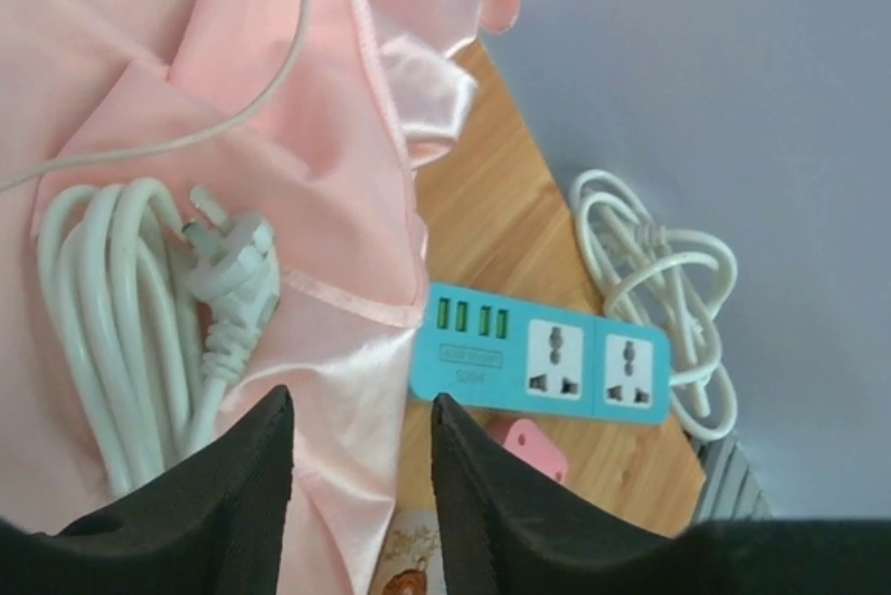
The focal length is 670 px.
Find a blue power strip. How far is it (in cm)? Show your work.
Pixel: (522, 356)
Endpoints: (536, 412), (552, 307)
Size in the image = sqrt((552 - 536)^2 + (412 - 307)^2) = 106 px
Real size: about 4.8 cm
Distance from the camera = focal length * real size / size in the image = 670 * 4.8 / 106 = 30.3 cm
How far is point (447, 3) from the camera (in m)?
0.311
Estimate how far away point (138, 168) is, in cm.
20.5
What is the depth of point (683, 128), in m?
0.403
